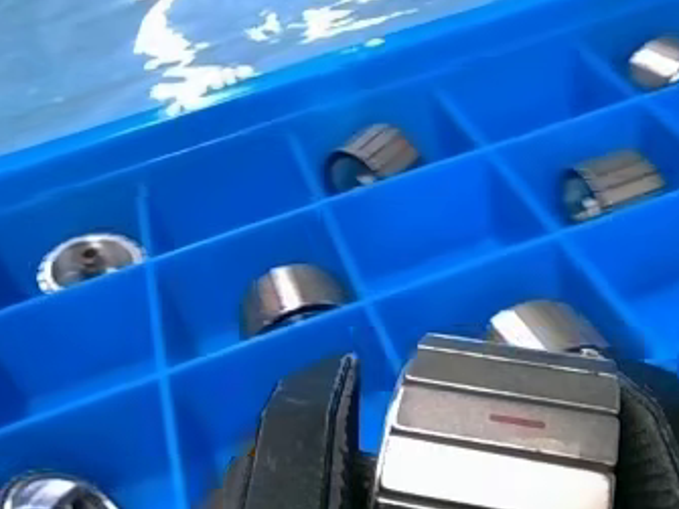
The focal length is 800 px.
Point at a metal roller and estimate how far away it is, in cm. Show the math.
Pixel: (292, 293)
Opposite edges: (242, 309), (334, 277)
Size in the image = √((334 - 242)² + (309 - 277)²) = 97 px
True size ≈ 2.4 cm
Depth = focal length · true size / size in the image = 800 · 2.4 / 97 = 19.8 cm
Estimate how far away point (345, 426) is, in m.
0.08
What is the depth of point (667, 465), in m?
0.07
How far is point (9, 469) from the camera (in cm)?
18.2
